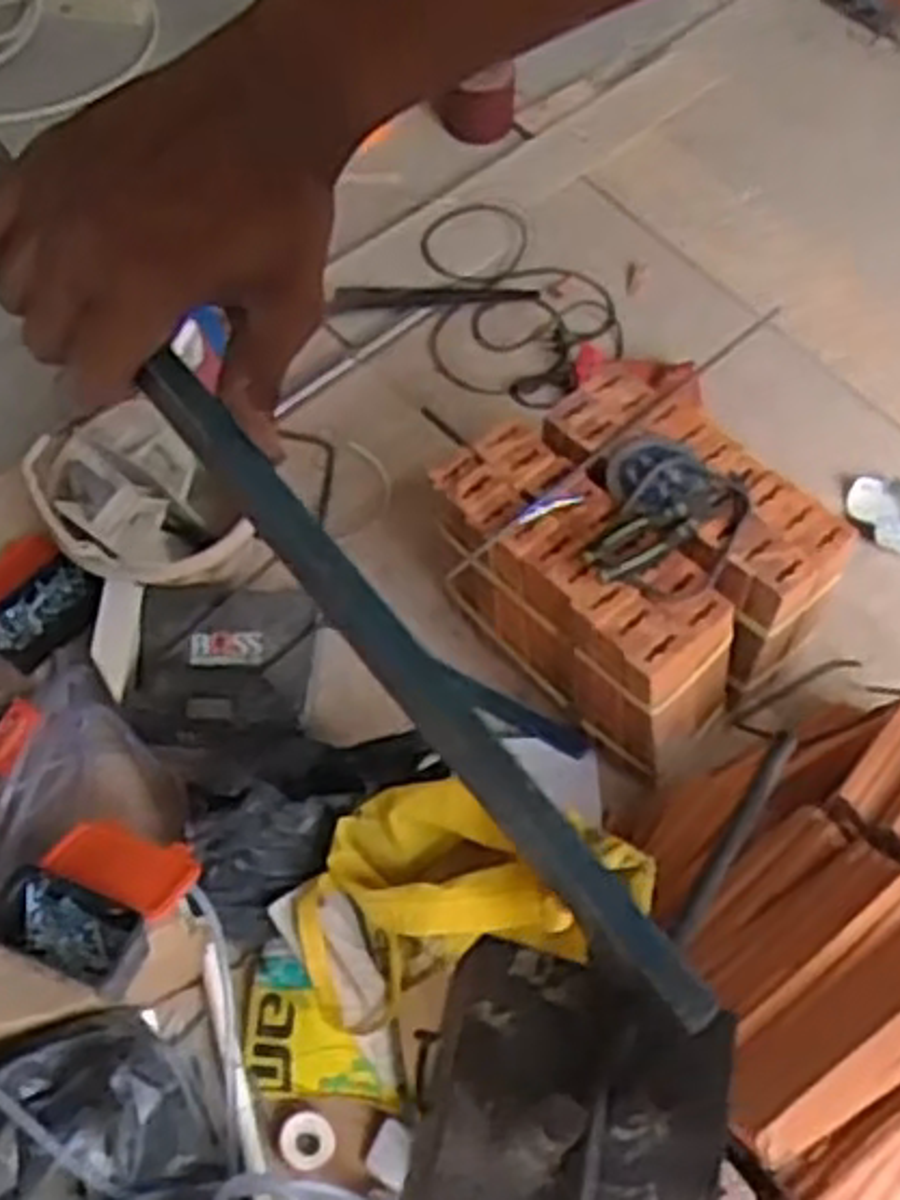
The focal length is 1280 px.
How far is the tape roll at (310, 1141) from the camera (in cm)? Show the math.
Endpoints: (307, 1109), (307, 1173)
True size ≈ 6.1 cm
Size in the image = 1173 - 1109 = 64 px
Distance from the camera = focal length × true size / size in the image = 1280 × 6.1 / 64 = 122.0 cm
